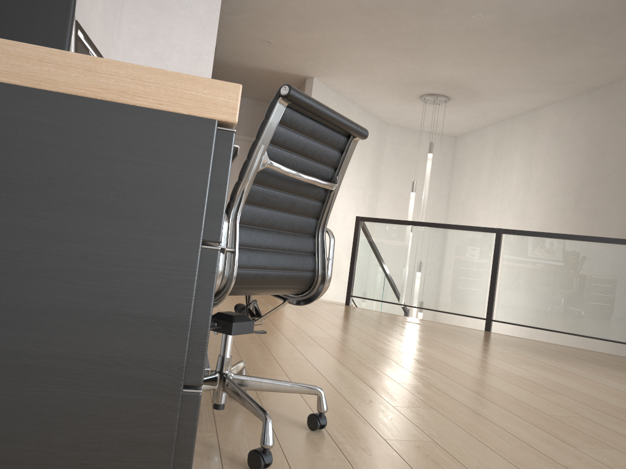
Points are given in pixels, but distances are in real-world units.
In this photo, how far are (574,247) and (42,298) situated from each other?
16.7 ft

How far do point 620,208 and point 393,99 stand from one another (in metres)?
3.15

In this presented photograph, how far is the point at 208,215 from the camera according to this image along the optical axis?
571mm

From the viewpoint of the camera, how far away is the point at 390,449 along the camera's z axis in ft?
5.50

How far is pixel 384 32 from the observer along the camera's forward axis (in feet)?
16.9

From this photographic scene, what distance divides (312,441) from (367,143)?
685 cm

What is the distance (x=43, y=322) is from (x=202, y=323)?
15 cm

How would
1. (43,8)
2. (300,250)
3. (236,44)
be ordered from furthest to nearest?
1. (236,44)
2. (300,250)
3. (43,8)

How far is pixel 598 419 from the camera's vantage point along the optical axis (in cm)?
237

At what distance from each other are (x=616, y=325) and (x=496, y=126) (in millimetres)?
3893

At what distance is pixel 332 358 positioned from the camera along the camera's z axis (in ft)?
9.71

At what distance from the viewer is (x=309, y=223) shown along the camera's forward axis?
1.75m

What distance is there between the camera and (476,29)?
481 centimetres

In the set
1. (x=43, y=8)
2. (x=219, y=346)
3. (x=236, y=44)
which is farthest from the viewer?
(x=236, y=44)

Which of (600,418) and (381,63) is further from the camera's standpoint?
(381,63)

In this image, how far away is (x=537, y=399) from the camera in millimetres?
2610

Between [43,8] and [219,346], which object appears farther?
[219,346]

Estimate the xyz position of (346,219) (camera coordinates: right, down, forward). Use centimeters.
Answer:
(49, -22, 782)

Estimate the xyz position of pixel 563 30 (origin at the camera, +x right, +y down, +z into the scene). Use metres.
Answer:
(2.15, -1.74, 4.64)

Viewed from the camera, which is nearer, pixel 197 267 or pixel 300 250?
pixel 197 267

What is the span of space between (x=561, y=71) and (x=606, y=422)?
4.25 meters

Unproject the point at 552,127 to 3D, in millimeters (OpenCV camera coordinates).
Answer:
(2897, -1295, 6544)

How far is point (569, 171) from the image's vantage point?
6.16 m
